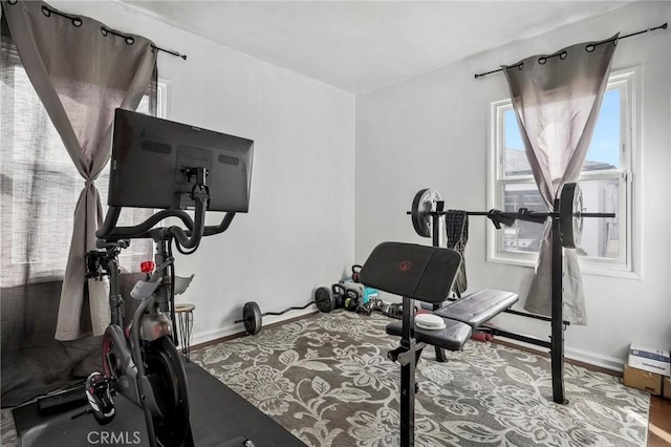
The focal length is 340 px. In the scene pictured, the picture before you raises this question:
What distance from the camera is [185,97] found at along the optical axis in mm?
2971

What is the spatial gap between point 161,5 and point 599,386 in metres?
4.21

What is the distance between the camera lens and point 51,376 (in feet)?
7.44

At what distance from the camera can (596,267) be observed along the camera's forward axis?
2768 millimetres

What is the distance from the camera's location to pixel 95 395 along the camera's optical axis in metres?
1.82

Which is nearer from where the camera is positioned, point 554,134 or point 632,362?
point 632,362

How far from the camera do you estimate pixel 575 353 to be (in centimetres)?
279

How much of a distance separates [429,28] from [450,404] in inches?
114

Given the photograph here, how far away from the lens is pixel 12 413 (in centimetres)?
203

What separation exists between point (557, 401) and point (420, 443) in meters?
1.03

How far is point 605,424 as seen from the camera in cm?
196

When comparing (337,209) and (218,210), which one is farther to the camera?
(337,209)

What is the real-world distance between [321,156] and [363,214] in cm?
92

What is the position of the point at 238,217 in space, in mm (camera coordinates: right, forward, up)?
(-937, 3328, 56)

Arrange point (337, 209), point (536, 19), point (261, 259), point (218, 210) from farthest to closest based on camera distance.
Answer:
point (337, 209) > point (261, 259) > point (536, 19) > point (218, 210)

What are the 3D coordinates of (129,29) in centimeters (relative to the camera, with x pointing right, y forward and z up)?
(-160, 267, 150)

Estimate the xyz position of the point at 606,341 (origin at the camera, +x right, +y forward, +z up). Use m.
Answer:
(2.09, 2.66, -0.91)

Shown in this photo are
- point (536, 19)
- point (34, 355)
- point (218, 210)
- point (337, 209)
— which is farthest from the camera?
point (337, 209)

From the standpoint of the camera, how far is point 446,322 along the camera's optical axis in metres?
2.02

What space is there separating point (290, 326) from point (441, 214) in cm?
191

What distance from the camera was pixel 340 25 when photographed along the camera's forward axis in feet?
9.53

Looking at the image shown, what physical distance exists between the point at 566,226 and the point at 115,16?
345 centimetres

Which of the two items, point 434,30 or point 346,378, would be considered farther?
point 434,30
